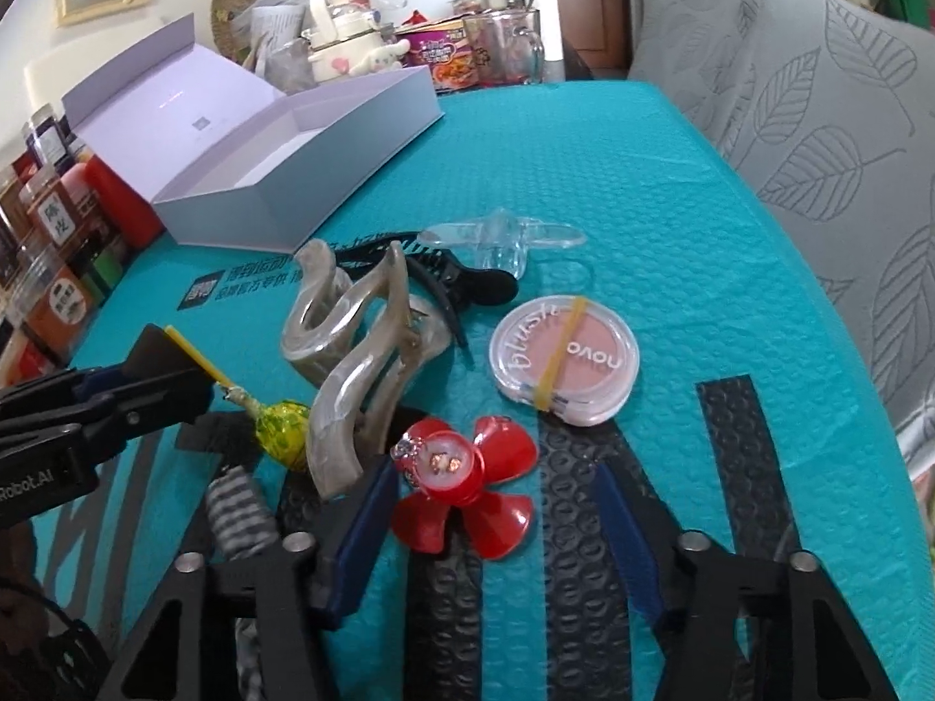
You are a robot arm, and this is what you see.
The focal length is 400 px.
Prompt: Could you estimate how far the lollipop at (280, 427) is from the camera (millimetres)? A rough figure will do. Spell it out.
Response: One hundred twenty-two millimetres

Prompt: Depth of the red flower clip from the viewer (millimetres)? A rough figure will do. Spell it out.
Response: One hundred five millimetres

Prompt: Does the blush compact stretch wider than 100 millimetres? (Y/N)
Response: N

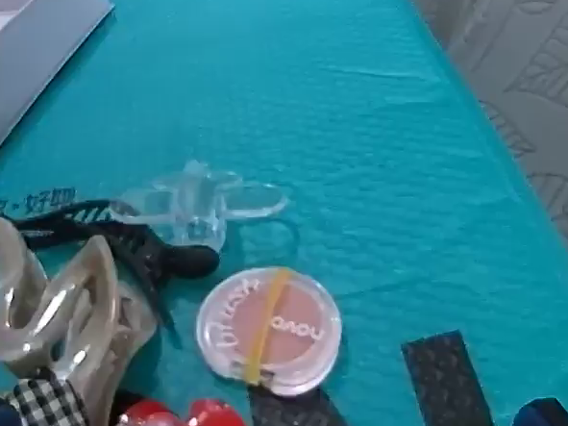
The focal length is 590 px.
Prompt: Could you estimate how far the round blush compact is from the camera (millimetres)? A rough figure will do. Spell it out.
Response: Two hundred eighteen millimetres

Prompt: Does the round blush compact stretch wider than 130 millimetres? (Y/N)
Response: N

